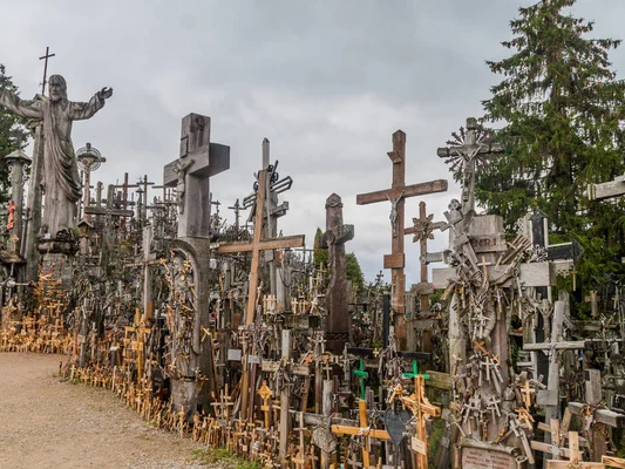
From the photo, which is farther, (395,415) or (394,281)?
(394,281)

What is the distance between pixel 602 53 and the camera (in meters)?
15.8

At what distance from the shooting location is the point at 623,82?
15339mm

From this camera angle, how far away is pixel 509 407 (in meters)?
4.52

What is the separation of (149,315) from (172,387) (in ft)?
5.19

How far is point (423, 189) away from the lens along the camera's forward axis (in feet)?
32.9

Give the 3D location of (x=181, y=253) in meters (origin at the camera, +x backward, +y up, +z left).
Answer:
(-8.37, -0.31, 2.12)

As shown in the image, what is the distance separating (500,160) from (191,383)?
1143 centimetres

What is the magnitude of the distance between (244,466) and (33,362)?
28.1ft

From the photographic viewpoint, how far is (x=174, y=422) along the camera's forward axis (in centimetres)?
778

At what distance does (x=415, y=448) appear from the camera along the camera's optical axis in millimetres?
4679

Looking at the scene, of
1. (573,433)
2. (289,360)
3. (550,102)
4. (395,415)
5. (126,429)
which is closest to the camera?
(573,433)

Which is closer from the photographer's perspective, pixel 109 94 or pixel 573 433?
pixel 573 433

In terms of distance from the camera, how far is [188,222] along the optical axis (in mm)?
8429

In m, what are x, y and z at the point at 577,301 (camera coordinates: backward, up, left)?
(-13.96, -1.80, -7.08)

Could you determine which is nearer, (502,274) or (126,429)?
(502,274)

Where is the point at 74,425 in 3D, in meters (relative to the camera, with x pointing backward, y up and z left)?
(-7.88, -2.90, 3.62)

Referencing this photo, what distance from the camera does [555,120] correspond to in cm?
1474

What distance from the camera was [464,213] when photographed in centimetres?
516

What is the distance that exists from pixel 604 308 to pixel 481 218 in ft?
22.4

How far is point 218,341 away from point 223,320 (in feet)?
5.30

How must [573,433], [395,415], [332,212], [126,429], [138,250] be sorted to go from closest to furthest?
[573,433]
[395,415]
[126,429]
[332,212]
[138,250]

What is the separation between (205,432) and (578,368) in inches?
221
